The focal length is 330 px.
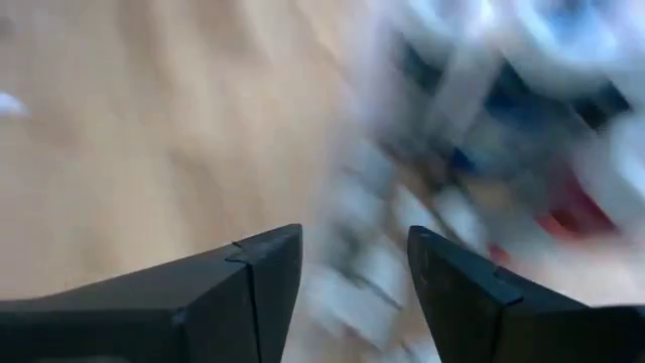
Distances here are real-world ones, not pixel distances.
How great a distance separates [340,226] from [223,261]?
119 millimetres

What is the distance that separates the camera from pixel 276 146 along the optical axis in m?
0.200

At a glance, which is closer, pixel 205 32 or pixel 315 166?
pixel 315 166

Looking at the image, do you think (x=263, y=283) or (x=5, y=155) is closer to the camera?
(x=263, y=283)

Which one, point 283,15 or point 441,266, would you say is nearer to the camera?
point 441,266

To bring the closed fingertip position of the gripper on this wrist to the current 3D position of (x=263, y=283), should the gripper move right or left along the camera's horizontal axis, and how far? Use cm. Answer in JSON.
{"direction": "left", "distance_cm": 2.4}

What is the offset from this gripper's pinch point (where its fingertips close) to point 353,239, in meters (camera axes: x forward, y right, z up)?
(0.070, 0.003, -0.013)

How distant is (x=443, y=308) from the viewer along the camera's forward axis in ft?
0.265

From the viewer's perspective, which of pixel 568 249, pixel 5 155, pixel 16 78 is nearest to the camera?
pixel 568 249

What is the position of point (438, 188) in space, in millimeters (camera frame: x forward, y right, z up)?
(187, 63, -3)

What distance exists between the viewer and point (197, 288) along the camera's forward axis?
0.168ft

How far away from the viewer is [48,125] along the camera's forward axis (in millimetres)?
210

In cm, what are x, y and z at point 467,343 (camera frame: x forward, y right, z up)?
(7.1, 3.0, -3.5)

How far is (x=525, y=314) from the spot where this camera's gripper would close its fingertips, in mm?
60

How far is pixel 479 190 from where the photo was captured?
18.6 centimetres

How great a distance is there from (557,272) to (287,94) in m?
0.184

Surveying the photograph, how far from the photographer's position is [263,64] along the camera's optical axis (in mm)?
222

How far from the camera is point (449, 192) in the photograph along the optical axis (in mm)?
186

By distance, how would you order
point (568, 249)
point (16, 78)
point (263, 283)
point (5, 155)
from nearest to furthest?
point (263, 283)
point (568, 249)
point (5, 155)
point (16, 78)

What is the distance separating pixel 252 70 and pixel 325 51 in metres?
0.051

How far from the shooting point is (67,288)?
175 mm

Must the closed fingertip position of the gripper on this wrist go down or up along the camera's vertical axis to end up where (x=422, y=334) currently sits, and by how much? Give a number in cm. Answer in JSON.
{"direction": "down", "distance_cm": 5.7}

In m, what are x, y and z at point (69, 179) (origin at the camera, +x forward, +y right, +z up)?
(0.197, -0.157, 0.001)

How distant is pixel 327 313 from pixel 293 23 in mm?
193

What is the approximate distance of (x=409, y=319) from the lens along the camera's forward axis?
16.4 centimetres

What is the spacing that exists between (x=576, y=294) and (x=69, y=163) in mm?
296
